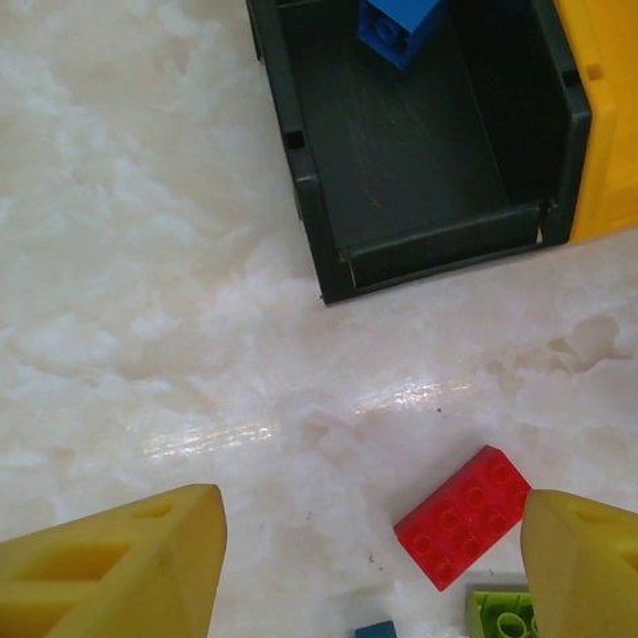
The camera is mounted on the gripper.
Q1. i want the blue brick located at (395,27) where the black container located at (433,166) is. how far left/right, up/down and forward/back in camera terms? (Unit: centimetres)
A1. 2.1 cm right; 6.6 cm down; 1.5 cm forward

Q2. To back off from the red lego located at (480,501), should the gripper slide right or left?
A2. left

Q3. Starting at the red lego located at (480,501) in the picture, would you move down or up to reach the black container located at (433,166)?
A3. up

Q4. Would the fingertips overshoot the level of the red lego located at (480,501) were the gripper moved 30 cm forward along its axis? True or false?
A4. true

